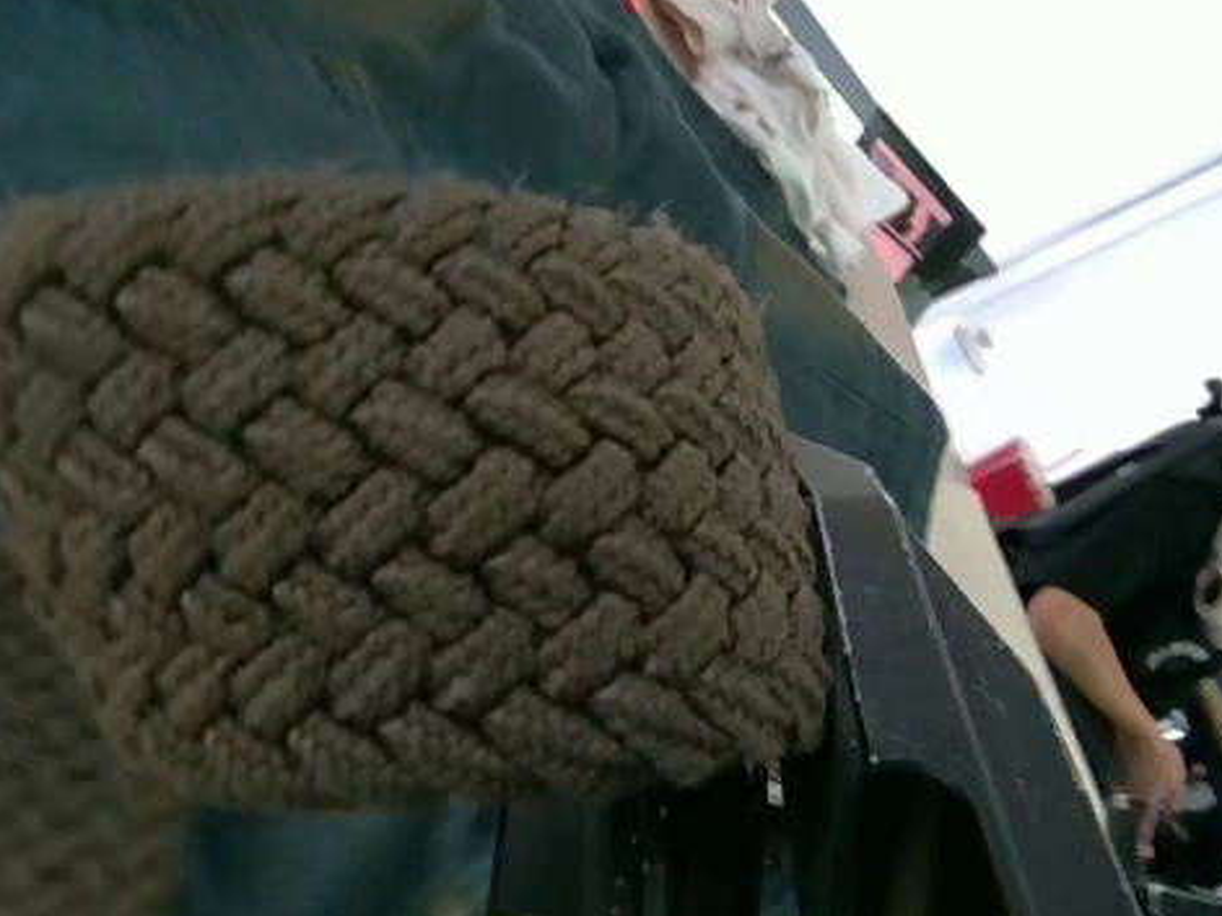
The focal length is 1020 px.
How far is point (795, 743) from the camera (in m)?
0.06
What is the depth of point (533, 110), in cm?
33.3
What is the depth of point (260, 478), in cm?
5.5
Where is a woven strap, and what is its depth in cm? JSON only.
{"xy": [393, 486], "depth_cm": 5.5}
